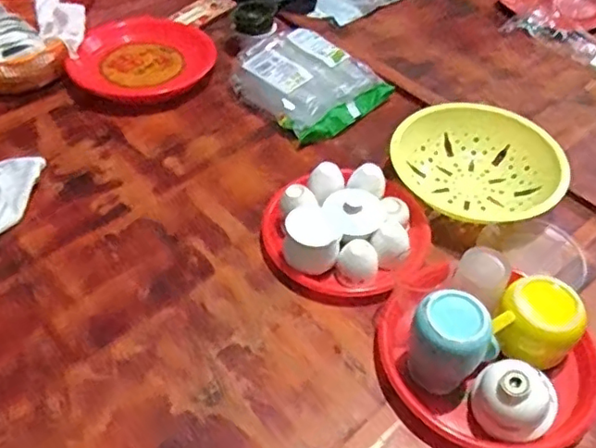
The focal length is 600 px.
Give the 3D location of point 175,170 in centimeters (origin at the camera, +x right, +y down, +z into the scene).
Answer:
(-19.3, -8.4, 94.6)

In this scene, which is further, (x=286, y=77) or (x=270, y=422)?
(x=286, y=77)

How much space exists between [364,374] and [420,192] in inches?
12.63

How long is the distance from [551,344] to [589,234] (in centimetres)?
25.9

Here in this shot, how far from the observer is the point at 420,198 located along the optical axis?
89.8cm

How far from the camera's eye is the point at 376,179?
860mm

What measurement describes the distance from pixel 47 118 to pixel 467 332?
784 mm

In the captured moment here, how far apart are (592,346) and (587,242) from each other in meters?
0.21

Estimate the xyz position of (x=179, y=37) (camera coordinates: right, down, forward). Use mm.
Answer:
(-240, -377, 1211)

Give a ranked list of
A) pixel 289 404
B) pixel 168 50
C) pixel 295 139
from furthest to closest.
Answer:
pixel 168 50 → pixel 295 139 → pixel 289 404

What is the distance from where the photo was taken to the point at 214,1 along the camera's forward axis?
1266 millimetres

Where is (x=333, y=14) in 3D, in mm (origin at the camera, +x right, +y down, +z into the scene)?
(74, -433, 1239)

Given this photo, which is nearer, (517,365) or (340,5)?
(517,365)

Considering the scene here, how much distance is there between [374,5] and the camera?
124.2 centimetres

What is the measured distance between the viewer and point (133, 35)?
3.844ft

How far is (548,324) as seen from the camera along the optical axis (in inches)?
26.10

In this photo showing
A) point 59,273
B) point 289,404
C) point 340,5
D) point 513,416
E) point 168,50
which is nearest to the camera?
point 513,416

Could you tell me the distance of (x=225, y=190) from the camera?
923 millimetres

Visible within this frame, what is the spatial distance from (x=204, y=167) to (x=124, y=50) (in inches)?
13.15

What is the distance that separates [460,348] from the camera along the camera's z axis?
0.62 meters

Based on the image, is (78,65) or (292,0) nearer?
(78,65)

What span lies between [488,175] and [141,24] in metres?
0.73

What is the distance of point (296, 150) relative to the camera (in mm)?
969
